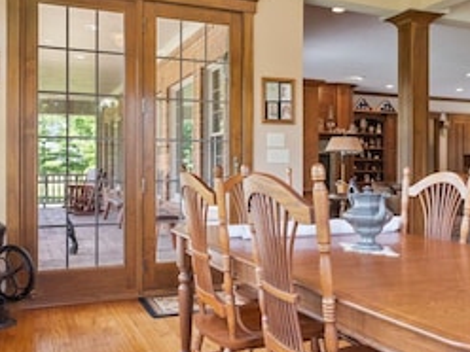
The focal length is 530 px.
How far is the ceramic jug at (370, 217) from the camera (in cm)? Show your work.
Opposite edges: (367, 188), (367, 253)
Actual span: about 23.9 cm
Apparent span = 253 - 188 = 65 px
Distance = focal length * actual span / apparent span = 530 * 23.9 / 65 = 194.9 cm
